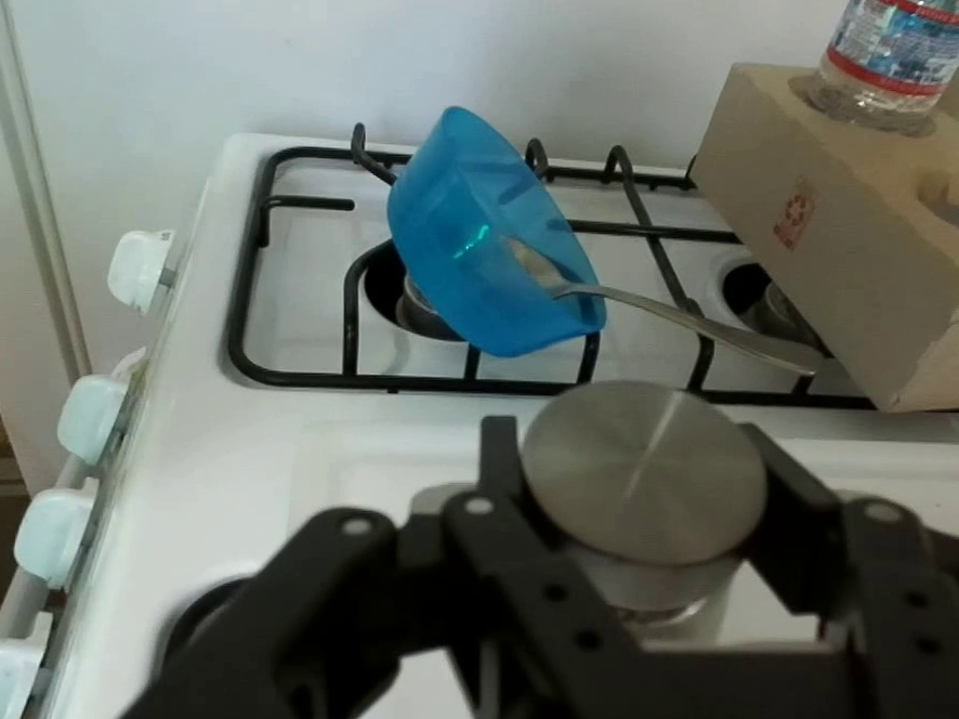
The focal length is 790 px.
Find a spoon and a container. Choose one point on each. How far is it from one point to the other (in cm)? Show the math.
Spoon: at (705, 324), depth: about 38.6 cm
Container: at (644, 470), depth: about 14.2 cm
Offset across the image: about 9.4 cm
Depth offset = 38.6 - 14.2 = 24.4 cm
Total distance = sqrt(offset across the image^2 + depth offset^2) = sqrt(9.4^2 + 24.4^2) = 26.1 cm
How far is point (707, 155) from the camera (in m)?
0.49
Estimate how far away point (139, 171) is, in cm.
60.4
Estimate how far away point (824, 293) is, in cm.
39.2
